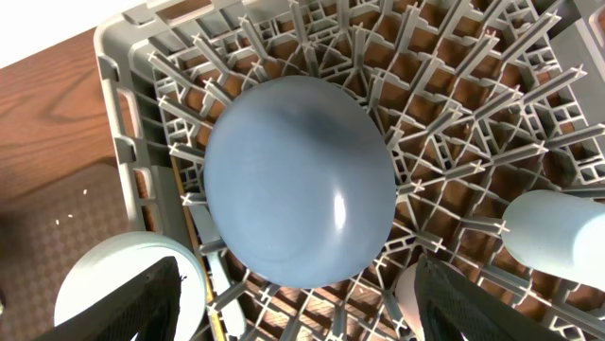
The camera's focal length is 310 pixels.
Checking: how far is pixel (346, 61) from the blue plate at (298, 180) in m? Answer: I get 0.204 metres.
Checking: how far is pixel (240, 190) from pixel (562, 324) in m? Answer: I get 0.348 metres.
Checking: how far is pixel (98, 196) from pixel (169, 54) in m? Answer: I get 0.214 metres.
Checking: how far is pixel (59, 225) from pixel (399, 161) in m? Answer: I get 0.458 metres.
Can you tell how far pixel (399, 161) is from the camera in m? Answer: Estimated at 0.349 metres.
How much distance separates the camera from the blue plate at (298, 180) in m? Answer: 0.232 metres or so.
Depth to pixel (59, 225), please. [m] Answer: That's 0.418 metres.
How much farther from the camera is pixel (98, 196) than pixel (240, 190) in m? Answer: 0.152 metres.
